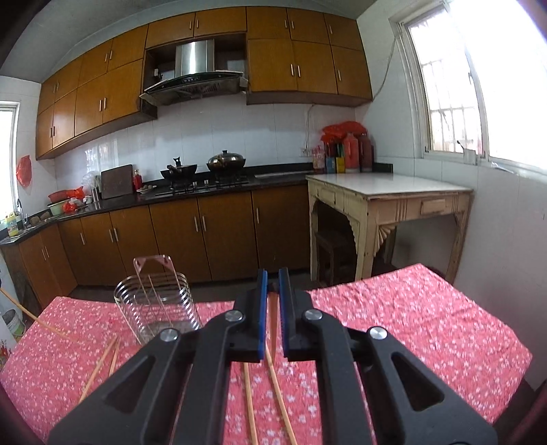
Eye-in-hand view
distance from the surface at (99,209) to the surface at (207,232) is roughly 1.0 meters
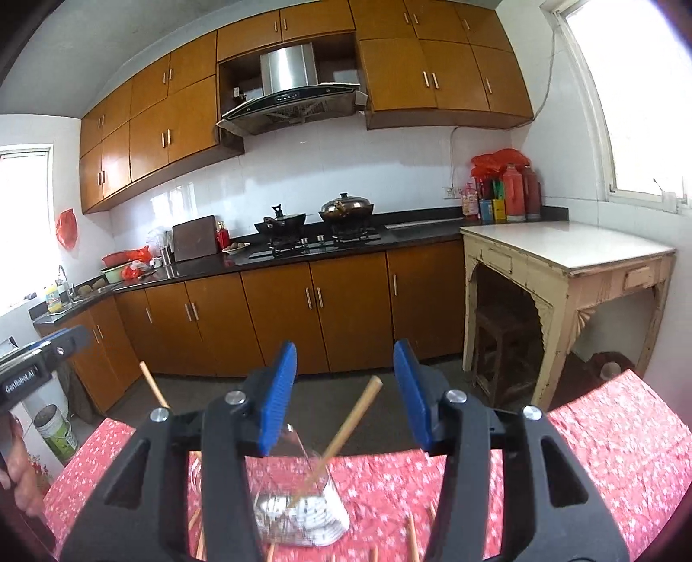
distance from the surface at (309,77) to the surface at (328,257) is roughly 1.1 meters
